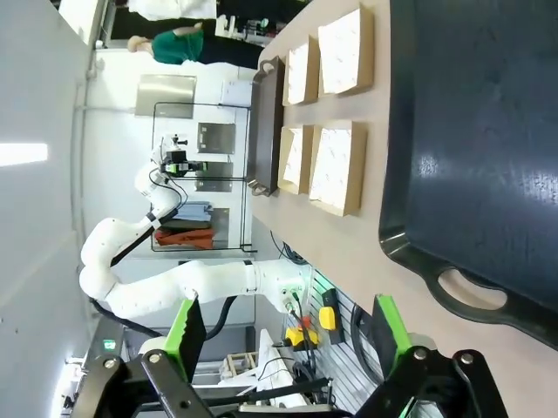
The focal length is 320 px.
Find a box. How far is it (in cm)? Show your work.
Position in the image: (340, 141)
Edge pixels: (334, 214), (341, 121)
Span in pixels = √((341 − 334)² + (214 − 121)²) = 93 px
Physical span ≈ 14.8 cm
Distance = focal length × physical span ÷ span in pixels = 320 × 14.8 ÷ 93 = 50.9 cm
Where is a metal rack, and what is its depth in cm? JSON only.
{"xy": [247, 247], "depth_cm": 435.6}
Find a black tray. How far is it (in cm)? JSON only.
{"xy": [469, 205], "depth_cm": 27.0}
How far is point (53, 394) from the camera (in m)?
2.150
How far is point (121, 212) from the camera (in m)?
3.812
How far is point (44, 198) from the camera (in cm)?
248.4
